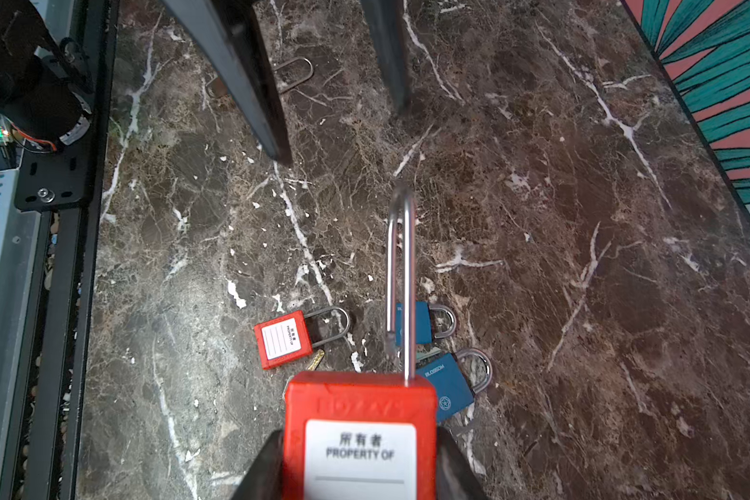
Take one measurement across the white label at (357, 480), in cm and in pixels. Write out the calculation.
True span ≈ 2.7 cm
Opposite edges: (303, 479), (416, 482)
Apparent span = √((416 - 303)² + (482 - 479)²) = 113 px
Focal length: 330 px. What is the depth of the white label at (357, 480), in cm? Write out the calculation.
Distance from the camera = focal length · true span / apparent span = 330 · 2.7 / 113 = 7.9 cm
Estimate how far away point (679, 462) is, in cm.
28.8
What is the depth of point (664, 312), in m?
0.329
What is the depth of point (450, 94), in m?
0.410
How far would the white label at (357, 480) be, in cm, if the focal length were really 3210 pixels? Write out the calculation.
Distance from the camera = focal length · true span / apparent span = 3210 · 2.7 / 113 = 76.7 cm
